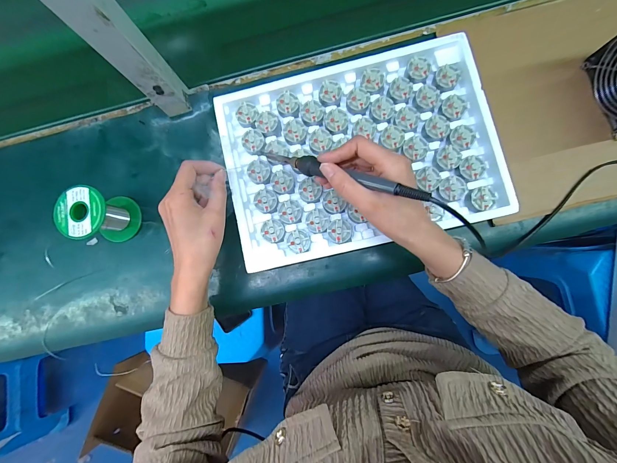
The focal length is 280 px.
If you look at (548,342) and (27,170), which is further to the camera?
(27,170)

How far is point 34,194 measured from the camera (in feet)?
1.483

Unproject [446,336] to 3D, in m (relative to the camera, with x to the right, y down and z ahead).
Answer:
(0.237, 0.180, 0.476)

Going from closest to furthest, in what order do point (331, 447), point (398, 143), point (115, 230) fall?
point (331, 447) → point (398, 143) → point (115, 230)

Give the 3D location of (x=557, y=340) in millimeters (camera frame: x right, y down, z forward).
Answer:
(250, 110, 278)

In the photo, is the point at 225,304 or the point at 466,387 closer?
the point at 466,387

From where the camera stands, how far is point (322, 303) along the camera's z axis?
1.741 ft

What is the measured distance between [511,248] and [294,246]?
29.8 centimetres

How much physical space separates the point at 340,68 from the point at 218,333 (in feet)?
1.928

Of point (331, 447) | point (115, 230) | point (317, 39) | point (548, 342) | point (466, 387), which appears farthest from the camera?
point (317, 39)

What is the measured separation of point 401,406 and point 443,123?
332 millimetres

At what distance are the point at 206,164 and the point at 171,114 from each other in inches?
6.38

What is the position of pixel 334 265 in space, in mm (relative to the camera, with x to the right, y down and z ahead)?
(37, 49, 398)

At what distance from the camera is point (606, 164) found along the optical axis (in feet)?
1.215

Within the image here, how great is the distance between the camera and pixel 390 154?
26.5cm

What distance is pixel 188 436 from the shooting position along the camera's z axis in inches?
12.05

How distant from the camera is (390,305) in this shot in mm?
533

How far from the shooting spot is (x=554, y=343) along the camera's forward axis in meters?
0.278

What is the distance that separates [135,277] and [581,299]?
918mm

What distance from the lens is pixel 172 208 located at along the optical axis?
294 millimetres

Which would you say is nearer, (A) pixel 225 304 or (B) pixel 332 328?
(A) pixel 225 304

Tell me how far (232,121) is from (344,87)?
16.6 centimetres

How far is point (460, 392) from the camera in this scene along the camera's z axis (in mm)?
229
